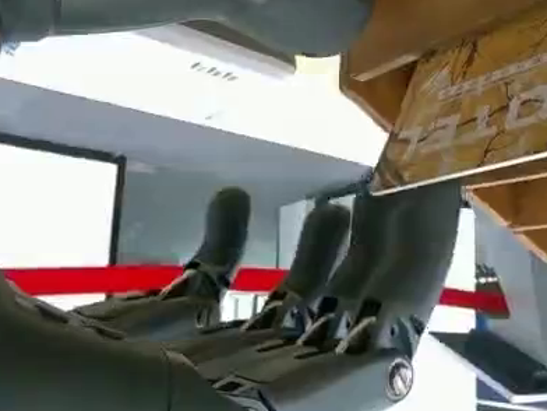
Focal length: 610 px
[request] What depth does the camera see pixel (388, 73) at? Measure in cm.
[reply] 16cm, roughly.
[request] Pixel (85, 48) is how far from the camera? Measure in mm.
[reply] The depth is 281mm.
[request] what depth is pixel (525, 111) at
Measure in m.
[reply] The camera is 0.10m from pixel (525, 111).
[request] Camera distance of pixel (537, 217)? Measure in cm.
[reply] Maybe 19cm.
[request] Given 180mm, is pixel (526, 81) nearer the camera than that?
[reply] Yep.
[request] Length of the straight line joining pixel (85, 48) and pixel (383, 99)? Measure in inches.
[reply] About 7in.
